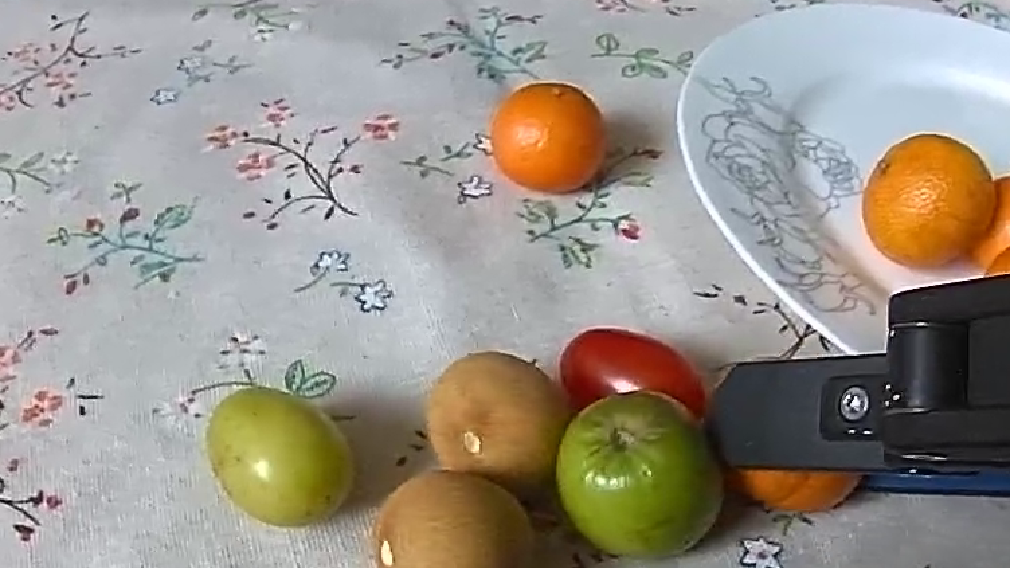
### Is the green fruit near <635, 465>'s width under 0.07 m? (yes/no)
yes

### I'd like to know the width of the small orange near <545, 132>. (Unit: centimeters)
2.9 cm

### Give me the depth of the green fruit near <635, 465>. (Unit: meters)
0.174 m

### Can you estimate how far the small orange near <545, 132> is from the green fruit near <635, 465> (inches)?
4.2 in

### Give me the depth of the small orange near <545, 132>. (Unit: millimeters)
243 mm

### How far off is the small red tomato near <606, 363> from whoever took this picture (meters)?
0.200 m

